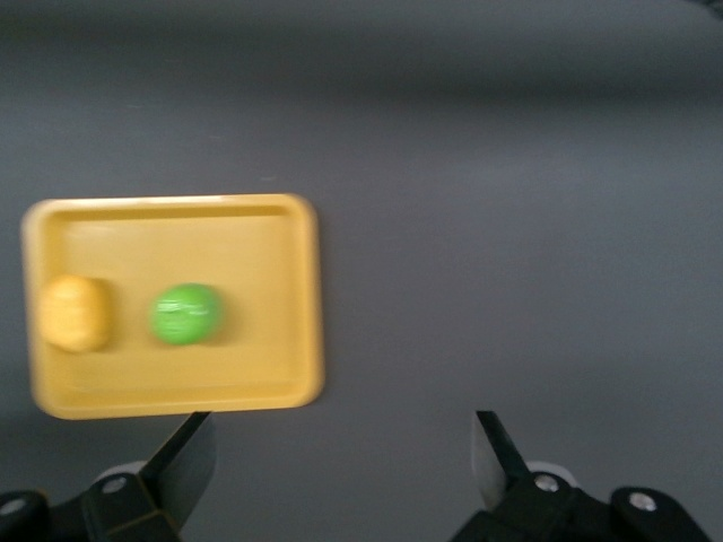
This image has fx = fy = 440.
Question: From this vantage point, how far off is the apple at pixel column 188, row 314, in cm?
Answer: 51.1 cm

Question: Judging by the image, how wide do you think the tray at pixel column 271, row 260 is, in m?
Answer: 0.362 m

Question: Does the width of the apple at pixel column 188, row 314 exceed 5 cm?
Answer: yep

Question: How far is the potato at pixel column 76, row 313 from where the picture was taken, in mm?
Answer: 500 mm

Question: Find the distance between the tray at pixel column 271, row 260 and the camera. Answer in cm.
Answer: 55.9 cm

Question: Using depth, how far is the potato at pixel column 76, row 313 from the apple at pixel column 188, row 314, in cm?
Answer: 12.6 cm

